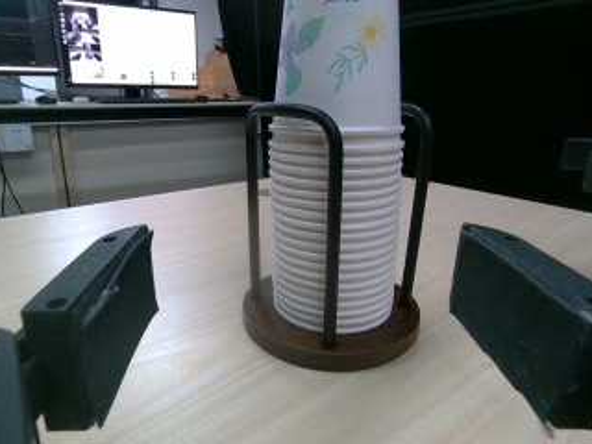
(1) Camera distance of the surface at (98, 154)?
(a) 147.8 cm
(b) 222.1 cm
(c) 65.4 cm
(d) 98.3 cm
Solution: (a)
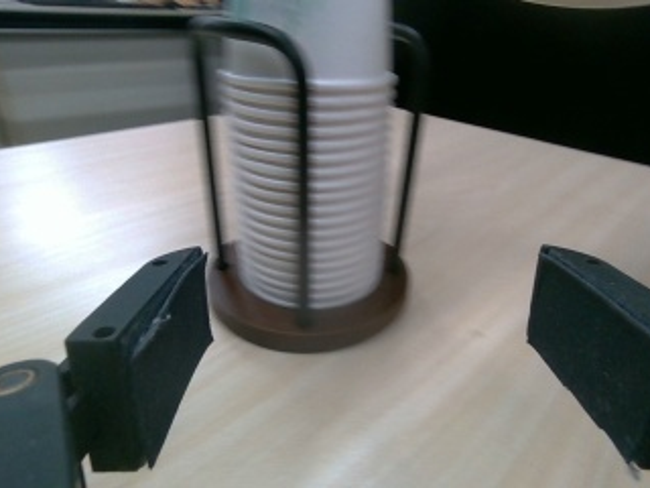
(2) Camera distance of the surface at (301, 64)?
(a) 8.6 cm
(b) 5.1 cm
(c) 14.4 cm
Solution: (c)
